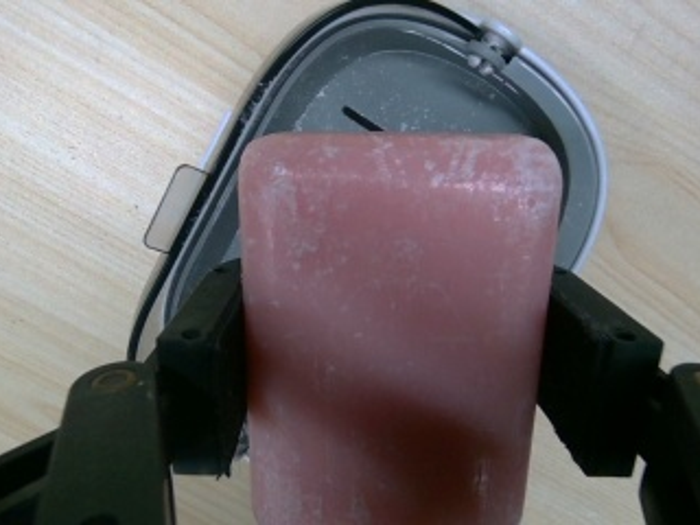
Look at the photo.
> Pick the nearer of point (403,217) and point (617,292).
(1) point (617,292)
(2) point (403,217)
2
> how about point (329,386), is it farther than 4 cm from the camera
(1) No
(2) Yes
2
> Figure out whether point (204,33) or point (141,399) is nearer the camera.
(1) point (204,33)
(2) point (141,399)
2
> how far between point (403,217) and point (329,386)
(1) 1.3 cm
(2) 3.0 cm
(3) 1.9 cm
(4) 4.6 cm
2
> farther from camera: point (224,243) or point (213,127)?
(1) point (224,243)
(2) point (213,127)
2
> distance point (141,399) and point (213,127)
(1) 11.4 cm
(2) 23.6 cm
1
